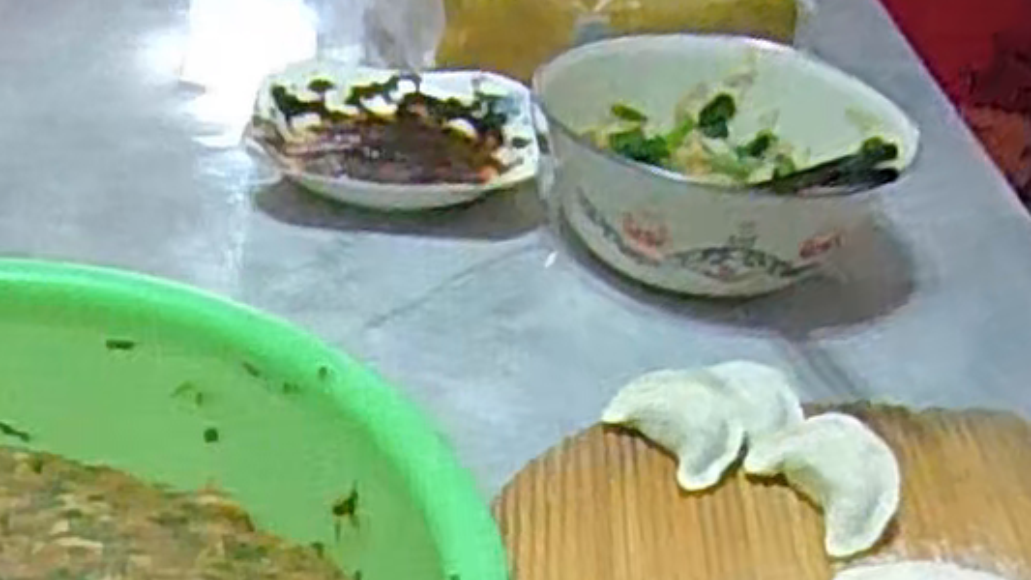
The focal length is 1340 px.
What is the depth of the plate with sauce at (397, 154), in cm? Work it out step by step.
Edge pixels: (247, 129), (539, 146)
Physical size: about 18.4 cm
Size in the image = sqrt((539 - 247)^2 + (146 - 129)^2) = 292 px
Depth = focal length * physical size / size in the image = 1340 * 18.4 / 292 = 84.4 cm
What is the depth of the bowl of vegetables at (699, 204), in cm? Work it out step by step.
Edge pixels: (541, 154), (918, 154)
Physical size: about 21.1 cm
Size in the image = 918 - 541 = 377 px
Depth = focal length * physical size / size in the image = 1340 * 21.1 / 377 = 75.0 cm
